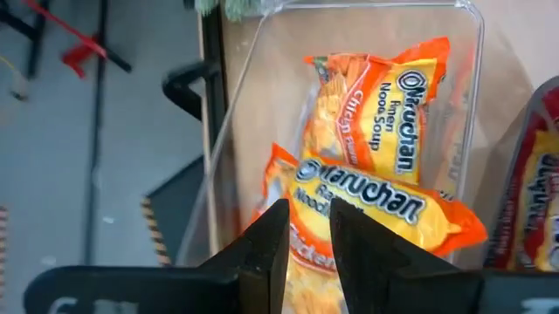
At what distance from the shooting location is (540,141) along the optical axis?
0.602 ft

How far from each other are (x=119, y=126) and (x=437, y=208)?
5.922 feet

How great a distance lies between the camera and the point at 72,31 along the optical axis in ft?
6.598

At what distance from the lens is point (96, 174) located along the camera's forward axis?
1.566 metres

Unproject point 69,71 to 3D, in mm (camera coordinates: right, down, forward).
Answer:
(-1446, -599, 1902)

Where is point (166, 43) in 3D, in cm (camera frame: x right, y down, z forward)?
(-69.4, -70.3, 168.8)

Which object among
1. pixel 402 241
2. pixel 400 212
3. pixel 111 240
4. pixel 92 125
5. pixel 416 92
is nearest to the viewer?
pixel 402 241

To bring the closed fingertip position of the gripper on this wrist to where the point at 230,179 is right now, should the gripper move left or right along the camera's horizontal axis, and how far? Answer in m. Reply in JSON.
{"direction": "left", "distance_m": 0.067}

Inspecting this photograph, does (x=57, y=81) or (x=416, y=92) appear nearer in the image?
(x=416, y=92)

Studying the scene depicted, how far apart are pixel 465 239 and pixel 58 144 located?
2.179 metres

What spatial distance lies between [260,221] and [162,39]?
192.7cm

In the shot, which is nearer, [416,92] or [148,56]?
[416,92]

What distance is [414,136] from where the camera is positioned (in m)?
0.220

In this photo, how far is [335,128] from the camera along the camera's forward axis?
240mm

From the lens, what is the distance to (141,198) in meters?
1.425

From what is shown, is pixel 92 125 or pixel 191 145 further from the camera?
pixel 92 125

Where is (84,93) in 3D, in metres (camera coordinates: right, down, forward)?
(-1.264, -0.424, 1.789)

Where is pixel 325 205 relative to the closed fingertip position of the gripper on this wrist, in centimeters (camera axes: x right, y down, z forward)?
(1.7, 1.0, 6.9)

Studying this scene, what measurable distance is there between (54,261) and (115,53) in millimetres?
1263

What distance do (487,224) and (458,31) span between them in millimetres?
189

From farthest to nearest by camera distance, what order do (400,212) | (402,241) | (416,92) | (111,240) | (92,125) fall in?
(92,125), (111,240), (416,92), (400,212), (402,241)

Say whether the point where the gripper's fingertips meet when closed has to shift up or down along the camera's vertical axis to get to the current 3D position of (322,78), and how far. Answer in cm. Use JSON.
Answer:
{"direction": "up", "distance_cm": 9.5}

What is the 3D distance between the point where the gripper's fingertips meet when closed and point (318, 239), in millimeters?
67

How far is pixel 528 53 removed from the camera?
0.254 metres

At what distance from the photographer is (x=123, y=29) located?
185.1 cm

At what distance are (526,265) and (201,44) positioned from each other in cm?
38.1

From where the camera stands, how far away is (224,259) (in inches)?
2.41
